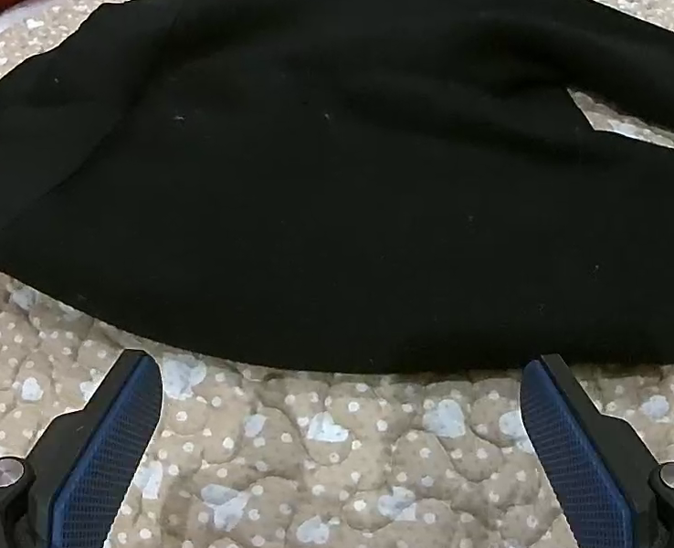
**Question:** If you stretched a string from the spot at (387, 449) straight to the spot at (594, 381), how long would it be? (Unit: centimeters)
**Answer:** ~7.6 cm.

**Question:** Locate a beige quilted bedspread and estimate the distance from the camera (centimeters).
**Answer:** (330, 537), 15.3 cm

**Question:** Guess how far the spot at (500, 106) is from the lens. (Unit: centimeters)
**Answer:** ~25.4 cm.

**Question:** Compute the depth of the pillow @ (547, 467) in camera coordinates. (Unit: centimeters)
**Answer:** Not in this picture.

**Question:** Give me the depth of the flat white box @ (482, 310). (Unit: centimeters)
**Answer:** No flat white box in view.

